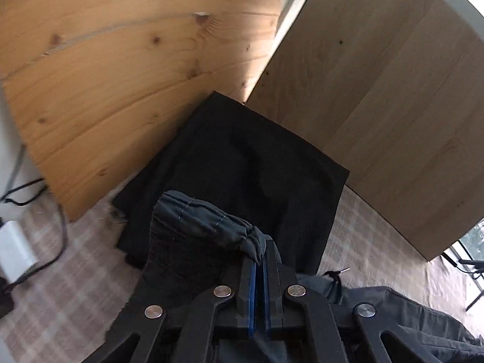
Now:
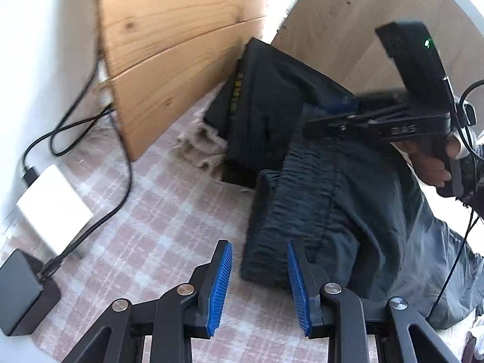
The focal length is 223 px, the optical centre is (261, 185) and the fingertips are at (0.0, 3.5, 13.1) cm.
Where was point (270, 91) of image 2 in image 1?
[201, 166]
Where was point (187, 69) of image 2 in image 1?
[122, 138]
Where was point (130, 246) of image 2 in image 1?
[58, 291]
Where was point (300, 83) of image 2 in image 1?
[248, 153]
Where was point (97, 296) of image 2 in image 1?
[34, 317]
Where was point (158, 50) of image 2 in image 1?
[81, 130]
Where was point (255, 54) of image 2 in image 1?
[202, 115]
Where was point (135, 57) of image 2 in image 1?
[56, 143]
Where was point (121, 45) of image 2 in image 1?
[39, 138]
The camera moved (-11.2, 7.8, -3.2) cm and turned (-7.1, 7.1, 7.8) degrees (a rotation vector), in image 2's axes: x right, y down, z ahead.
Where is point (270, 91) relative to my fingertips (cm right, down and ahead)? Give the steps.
Match in image 1: (201, 166)
Lens distortion: small
Without the rotation = (201, 166) rotated by (7.1, -7.1, -7.8) degrees = (165, 147)
Shift in x = 165 - 270 = -105 px
Pixels from centre = 165 - 261 = -96 px
Depth = (focal length · move right - pixels from centre · move ahead) / shift = (223 · (-11.2) - (-96) · (-3.2)) / (-105) = (-2497.6 - 307.2) / (-105) = -2804.8 / (-105) = 26.7 cm
Right of the camera ≈ 1.0 cm
Down from the camera ≈ -12.0 cm
From the fingertips = (right, down, depth) - fingertips = (1.0, -12.0, 26.7) - (0.0, 3.5, 13.1) = (1.0, -15.5, 13.6) cm
Is that point where the fingertips would close? no
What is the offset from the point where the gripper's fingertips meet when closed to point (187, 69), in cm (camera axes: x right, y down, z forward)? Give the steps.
Match in image 1: (122, 138)
Lens distortion: too large to triangulate
Estimated depth ≈ 22.1 cm
Right of the camera ≈ -8.5 cm
Down from the camera ≈ -13.4 cm
From the fingertips = (right, down, depth) - fingertips = (-8.5, -13.4, 22.1) - (0.0, 3.5, 13.1) = (-8.5, -16.9, 9.0) cm
Is that point where the fingertips would close? no
